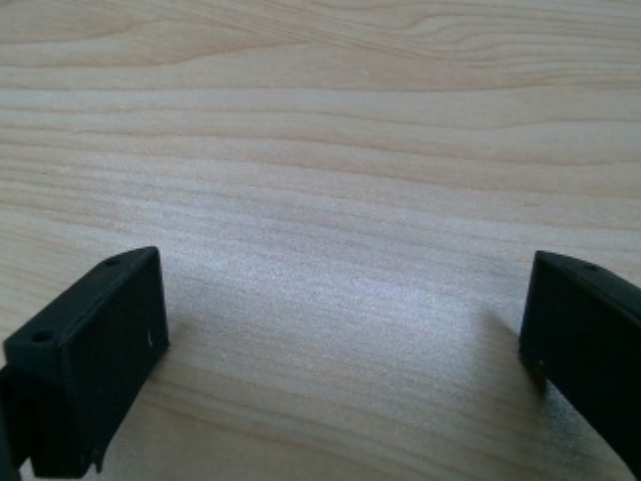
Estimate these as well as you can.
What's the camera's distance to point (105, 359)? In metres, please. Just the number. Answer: 0.06
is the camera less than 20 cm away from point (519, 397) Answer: Yes
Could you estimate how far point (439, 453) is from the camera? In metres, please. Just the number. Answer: 0.09
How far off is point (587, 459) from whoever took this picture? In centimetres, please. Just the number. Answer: 9
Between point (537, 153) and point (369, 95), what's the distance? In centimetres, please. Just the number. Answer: 5
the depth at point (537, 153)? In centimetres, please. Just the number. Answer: 13
